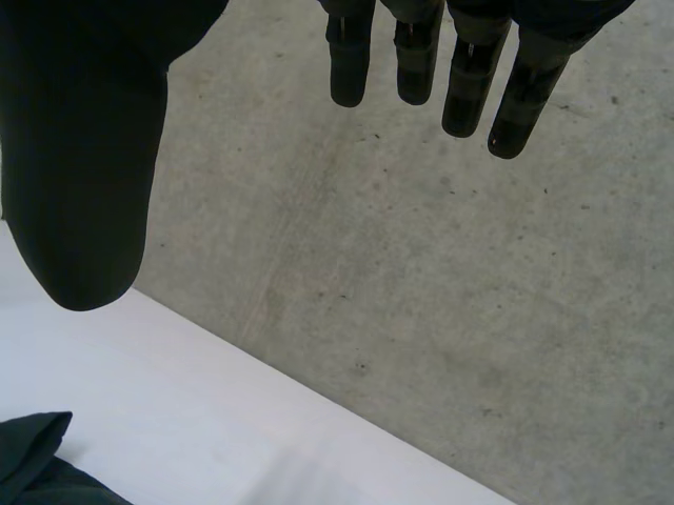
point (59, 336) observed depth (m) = 0.540
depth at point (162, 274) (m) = 0.764
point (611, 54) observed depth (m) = 0.570
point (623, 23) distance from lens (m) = 0.563
